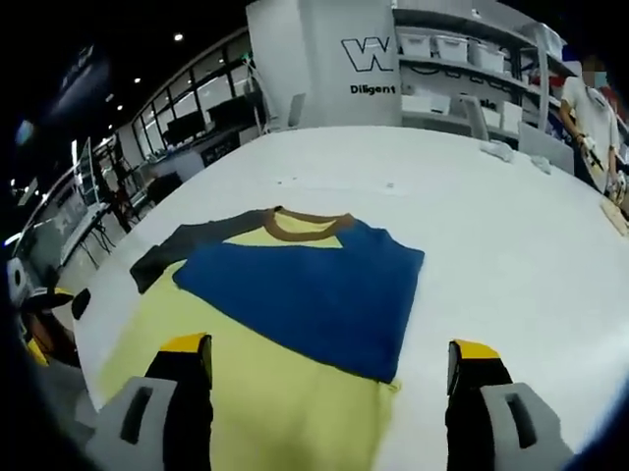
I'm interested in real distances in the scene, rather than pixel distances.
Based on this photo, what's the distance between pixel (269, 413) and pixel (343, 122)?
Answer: 268.2 centimetres
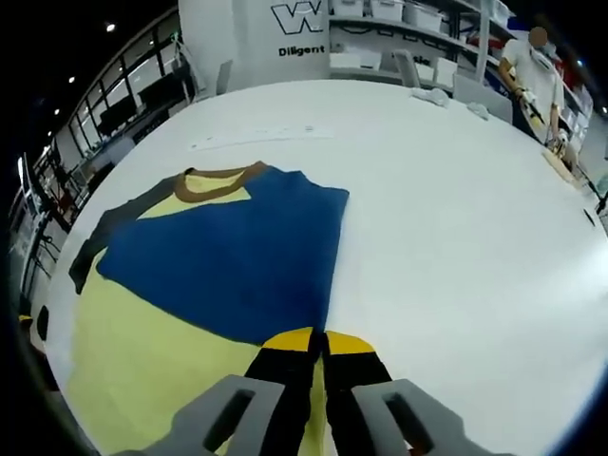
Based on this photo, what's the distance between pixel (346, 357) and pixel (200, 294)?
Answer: 11.9 centimetres
